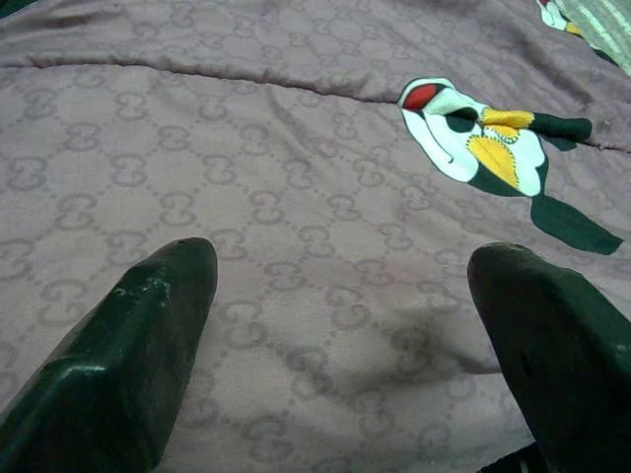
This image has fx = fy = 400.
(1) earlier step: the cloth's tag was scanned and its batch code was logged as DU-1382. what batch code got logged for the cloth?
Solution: the batch code logged for the cloth was DU-1382.
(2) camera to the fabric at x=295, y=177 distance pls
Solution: 17.4 cm
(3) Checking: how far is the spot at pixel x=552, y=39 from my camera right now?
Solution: 37.3 cm
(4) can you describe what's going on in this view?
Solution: two gripper fingers reach in from the lower left and lower right over a spread of patterned cloth. the cloth has a repeating monogram print, a cartoon-like design near the upper right and a seam or fold running across the top. nothing is being held between the fingers.
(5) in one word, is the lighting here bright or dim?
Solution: dim
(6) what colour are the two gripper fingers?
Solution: dark green
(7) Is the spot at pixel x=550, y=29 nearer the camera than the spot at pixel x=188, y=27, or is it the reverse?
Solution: the spot at pixel x=188, y=27
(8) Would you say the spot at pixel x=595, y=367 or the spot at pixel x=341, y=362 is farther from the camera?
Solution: the spot at pixel x=341, y=362
